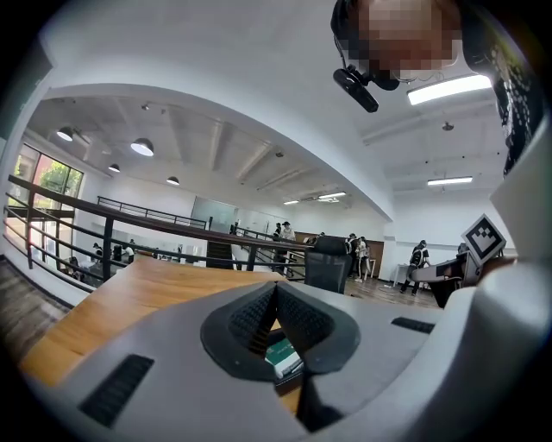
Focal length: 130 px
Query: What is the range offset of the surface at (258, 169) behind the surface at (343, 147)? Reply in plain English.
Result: About 3.37 meters.
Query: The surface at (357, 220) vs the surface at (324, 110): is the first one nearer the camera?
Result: no
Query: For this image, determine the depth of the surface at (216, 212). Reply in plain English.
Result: 5.98 meters from the camera.
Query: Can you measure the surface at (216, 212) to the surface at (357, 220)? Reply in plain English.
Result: Just about 6.30 meters.
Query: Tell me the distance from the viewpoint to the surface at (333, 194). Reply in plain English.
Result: I'd estimate 4.52 meters.
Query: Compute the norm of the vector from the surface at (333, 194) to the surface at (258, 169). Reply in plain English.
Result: roughly 3.22 meters
